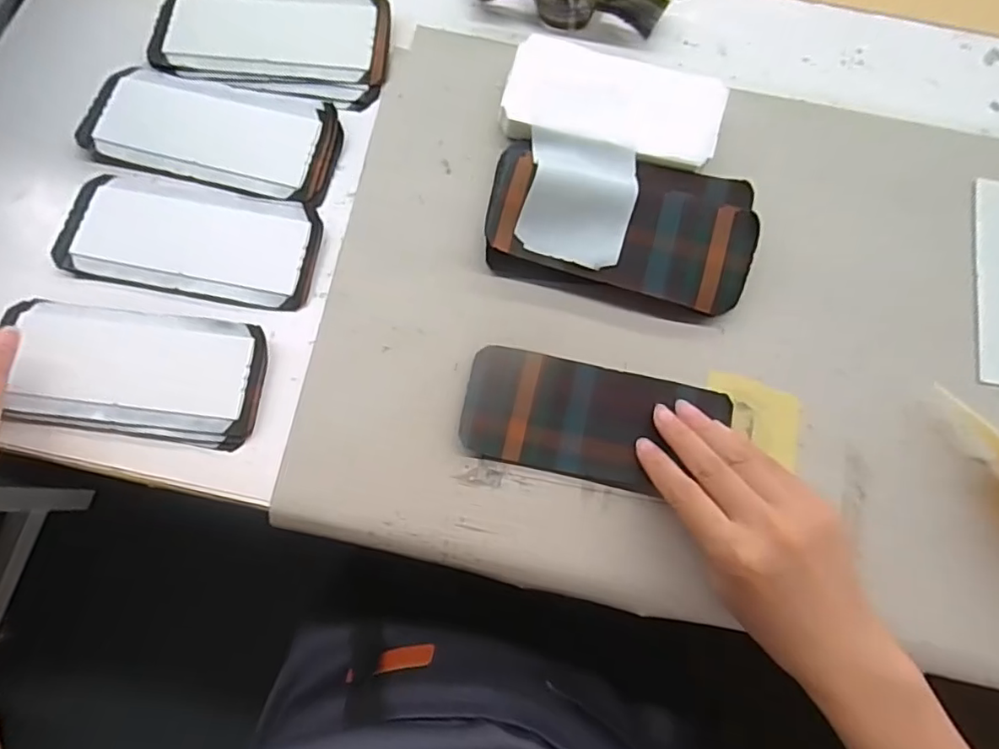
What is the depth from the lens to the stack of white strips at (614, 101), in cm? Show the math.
Opposite edges: (505, 81), (718, 134)
Actual span parallel to the image plane ≈ 15.4 cm
Span in the image = sqrt((718 - 505)^2 + (134 - 81)^2) = 219 px
Focal length ≈ 570 px
Distance = focal length * actual span / span in the image = 570 * 15.4 / 219 = 40.1 cm
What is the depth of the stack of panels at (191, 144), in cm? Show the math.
Opposite edges: (87, 110), (338, 158)
Actual span parallel to the image plane ≈ 18.0 cm
Span in the image = sqrt((338 - 87)^2 + (158 - 110)^2) = 256 px
Distance = focal length * actual span / span in the image = 570 * 18.0 / 256 = 40.1 cm
